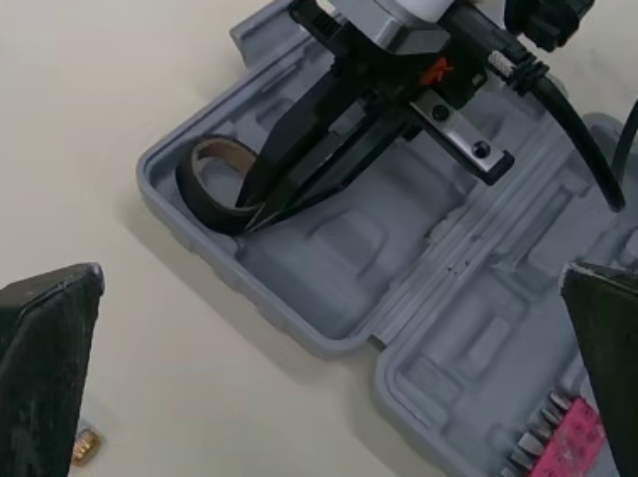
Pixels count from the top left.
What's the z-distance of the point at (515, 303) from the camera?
29.2 cm
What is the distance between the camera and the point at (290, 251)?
28.1 cm
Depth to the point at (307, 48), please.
32.6 cm
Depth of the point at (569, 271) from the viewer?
10.6 cm
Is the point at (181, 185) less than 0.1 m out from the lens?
No
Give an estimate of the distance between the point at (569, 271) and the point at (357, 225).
18.8 cm
